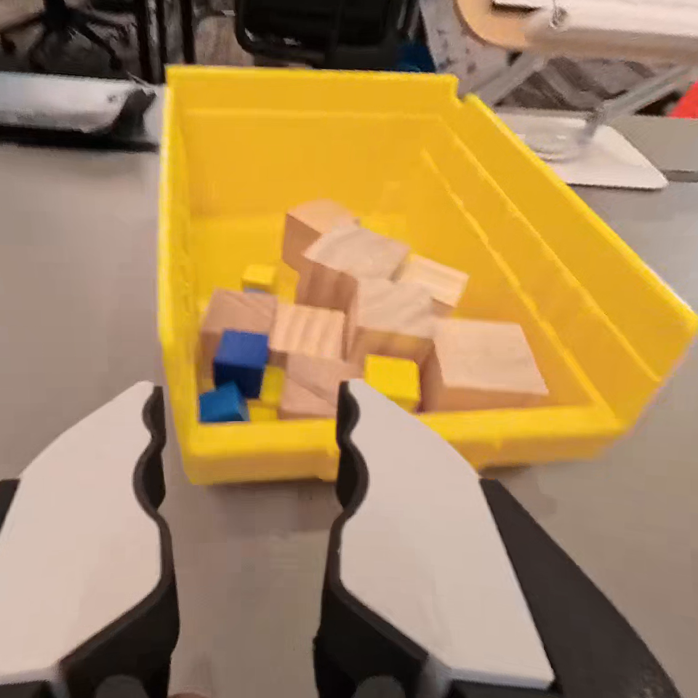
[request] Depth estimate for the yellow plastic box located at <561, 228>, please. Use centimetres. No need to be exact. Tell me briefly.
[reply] Looks like 30 centimetres.
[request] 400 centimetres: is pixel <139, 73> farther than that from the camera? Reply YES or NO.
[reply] NO
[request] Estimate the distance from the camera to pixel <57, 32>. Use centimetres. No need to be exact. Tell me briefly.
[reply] Somewhere near 255 centimetres.
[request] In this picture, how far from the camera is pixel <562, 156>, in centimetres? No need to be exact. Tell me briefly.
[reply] Estimated at 60 centimetres.
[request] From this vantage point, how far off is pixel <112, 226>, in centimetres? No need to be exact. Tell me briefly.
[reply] About 39 centimetres from the camera.
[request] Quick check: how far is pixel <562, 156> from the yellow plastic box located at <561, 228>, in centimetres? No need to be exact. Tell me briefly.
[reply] Looks like 35 centimetres.
